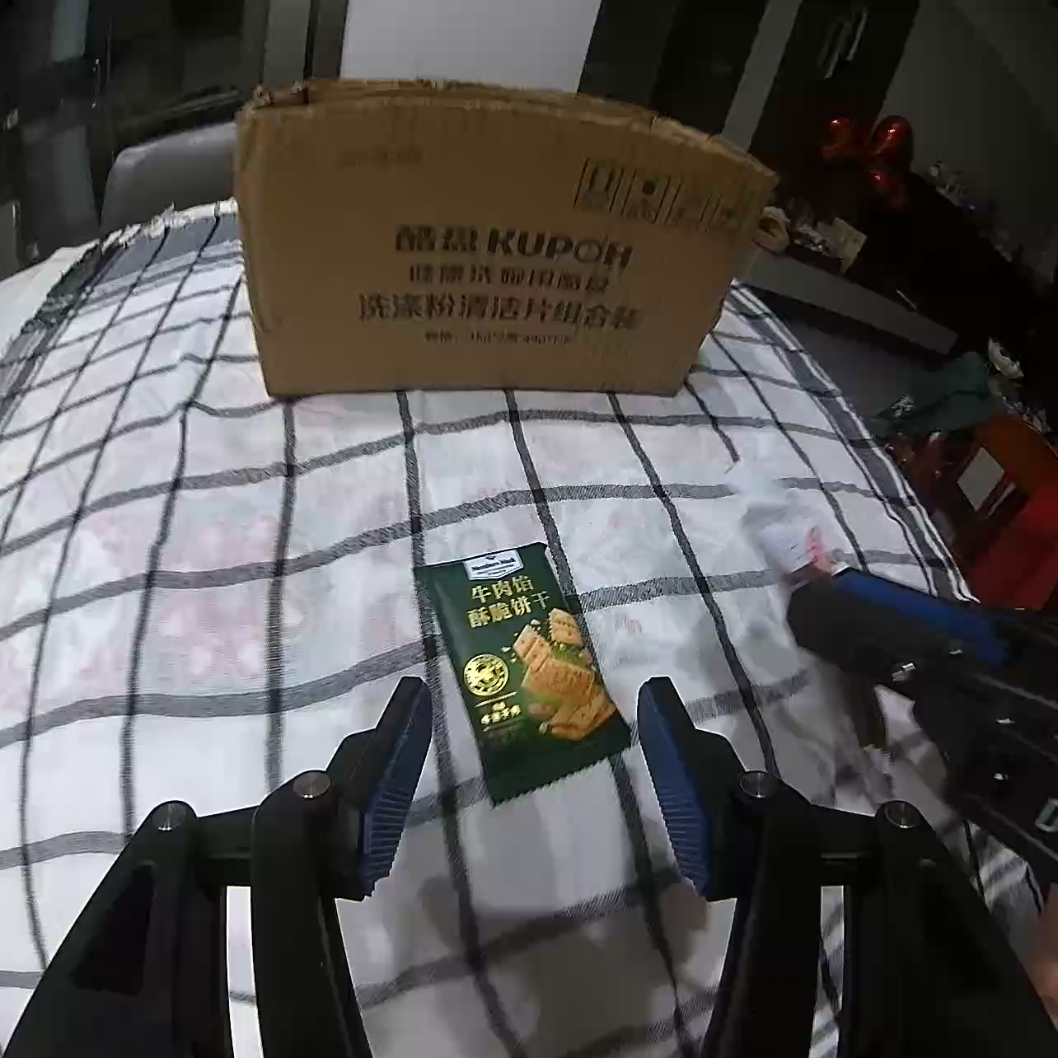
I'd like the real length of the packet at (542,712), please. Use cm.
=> That's around 8.4 cm.
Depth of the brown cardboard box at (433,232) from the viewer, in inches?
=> The camera is 6.8 in from the brown cardboard box at (433,232).
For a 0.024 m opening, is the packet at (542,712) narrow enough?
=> Nope
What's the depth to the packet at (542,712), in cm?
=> Around 16.1 cm.
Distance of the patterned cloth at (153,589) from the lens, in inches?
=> Depth: 6.4 in.
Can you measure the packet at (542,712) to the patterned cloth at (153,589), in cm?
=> approx 16.2 cm
